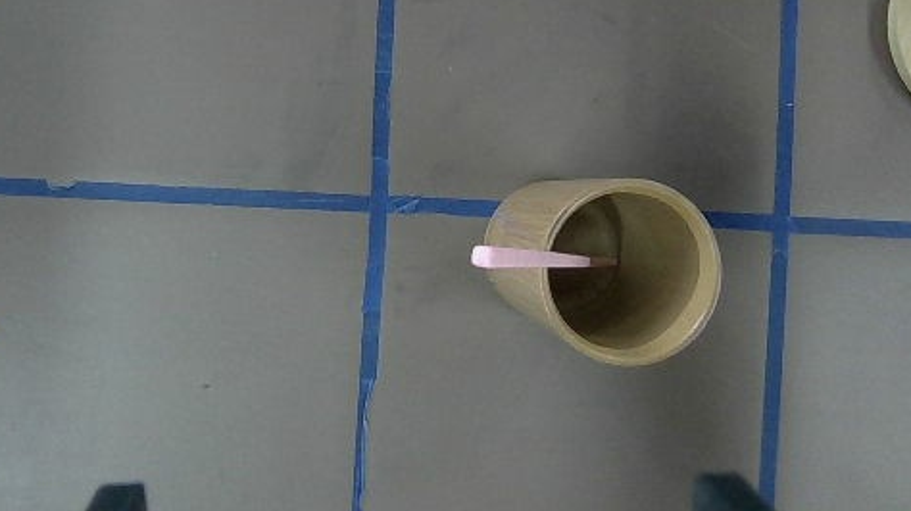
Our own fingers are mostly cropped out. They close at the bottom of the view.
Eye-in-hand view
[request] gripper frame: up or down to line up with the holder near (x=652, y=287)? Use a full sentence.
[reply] In the end effector's frame, pointing straight at the holder near (x=652, y=287) requires the gripper to move down.
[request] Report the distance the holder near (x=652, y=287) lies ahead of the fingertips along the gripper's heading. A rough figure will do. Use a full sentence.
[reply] Along the tool axis, the holder near (x=652, y=287) sits beyond the tool tip by 29 cm.
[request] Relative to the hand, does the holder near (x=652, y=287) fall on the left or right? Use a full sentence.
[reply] To line up with the holder near (x=652, y=287), the gripper must shift right.
